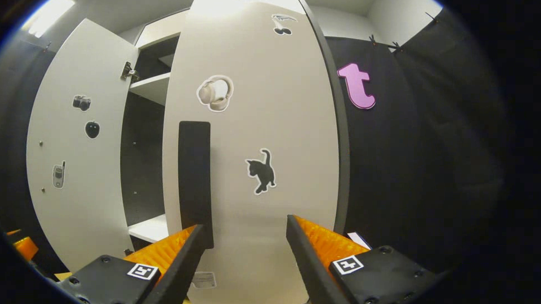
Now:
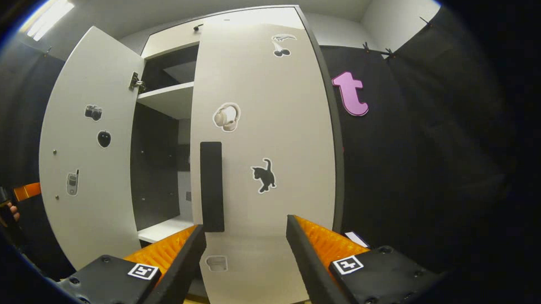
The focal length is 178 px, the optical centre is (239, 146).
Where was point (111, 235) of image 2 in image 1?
[100, 230]
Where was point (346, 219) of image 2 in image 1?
[349, 220]
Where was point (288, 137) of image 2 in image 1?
[287, 125]
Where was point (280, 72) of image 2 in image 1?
[279, 54]
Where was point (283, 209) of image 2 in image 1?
[282, 208]
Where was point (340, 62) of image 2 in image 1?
[346, 53]
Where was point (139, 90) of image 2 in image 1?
[132, 79]
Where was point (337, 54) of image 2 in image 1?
[343, 45]
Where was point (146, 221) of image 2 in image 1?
[137, 216]
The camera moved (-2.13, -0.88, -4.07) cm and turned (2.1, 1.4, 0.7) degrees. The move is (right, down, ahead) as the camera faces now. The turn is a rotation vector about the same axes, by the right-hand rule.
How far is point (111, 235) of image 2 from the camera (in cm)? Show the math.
Same point in image 1: (100, 230)
Lens distortion: too large to triangulate
Depth by eye ~ 32.0 cm
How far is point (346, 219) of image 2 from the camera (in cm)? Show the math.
Same point in image 1: (349, 220)
Lens distortion: too large to triangulate
Depth by eye ~ 70.0 cm
